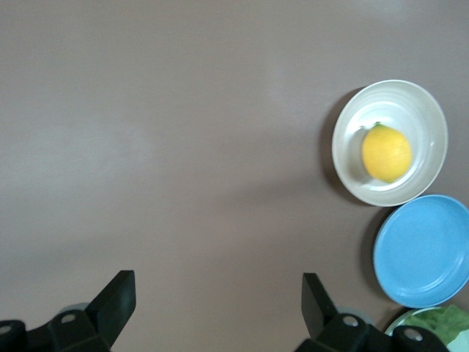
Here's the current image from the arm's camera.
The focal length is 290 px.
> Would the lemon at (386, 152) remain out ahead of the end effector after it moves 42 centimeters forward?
Nope.
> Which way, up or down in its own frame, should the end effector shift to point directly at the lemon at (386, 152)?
Go up.
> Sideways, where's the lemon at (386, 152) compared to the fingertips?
Around 22.7 centimeters right.
